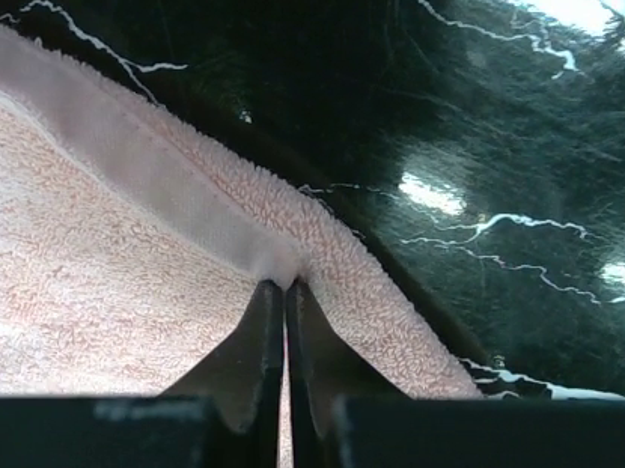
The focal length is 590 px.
camera to pixel (431, 20) distance pls
I need it in centimeters. Answer in a sentence.
Pixel (431, 20) sits about 11.0 cm away.
How far back from the lens is pixel (133, 44)? I need it in centimeters. Tell me briefly.
Maybe 11.7 cm.
Distance from camera: which is greater, pixel (571, 235) or pixel (187, 32)? Answer in a sentence.
It would be pixel (571, 235).
How far from the camera would you say pixel (306, 315) is? I need it in centimeters. Tell me briefly.
Roughly 11.8 cm from the viewpoint.
Please tell me the depth of pixel (515, 69) as seen from the camera. I need it in centimeters. Tell me briefly.
Around 11.5 cm.
Straight-line distance, pixel (187, 32) to pixel (306, 315)? I need it in centimeters. Tell me briefly.
Just about 6.1 cm.
Need depth of pixel (164, 182) from the camera. I need it in centimeters. Tell me briefly.
Approximately 13.5 cm.
Using depth, how far is pixel (133, 44) from pixel (571, 235)? I need it in centimeters. Tell me briefly.
Around 10.6 cm, point to point.
